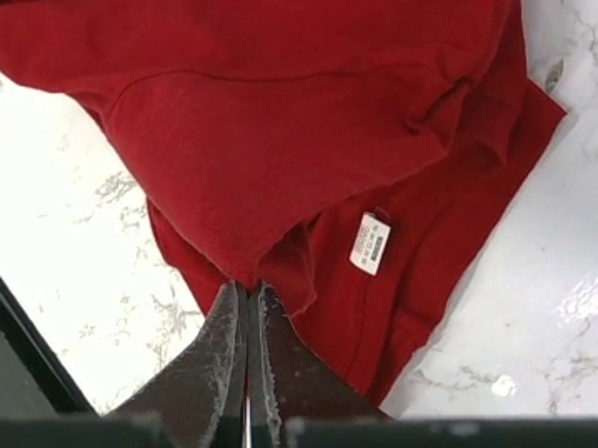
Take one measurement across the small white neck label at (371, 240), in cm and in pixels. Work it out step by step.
Actual size ≈ 2.4 cm
Edges: (362, 268), (378, 220)
Apparent size = √((378 - 362)² + (268 - 220)²) = 51 px
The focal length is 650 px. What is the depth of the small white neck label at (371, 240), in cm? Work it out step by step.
Depth = focal length × actual size / apparent size = 650 × 2.4 / 51 = 30.6 cm
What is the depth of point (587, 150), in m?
0.265
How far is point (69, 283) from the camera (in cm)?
47.1
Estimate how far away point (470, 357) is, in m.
0.303
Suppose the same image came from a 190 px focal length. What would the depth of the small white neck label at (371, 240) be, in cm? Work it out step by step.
Depth = focal length × actual size / apparent size = 190 × 2.4 / 51 = 8.9 cm
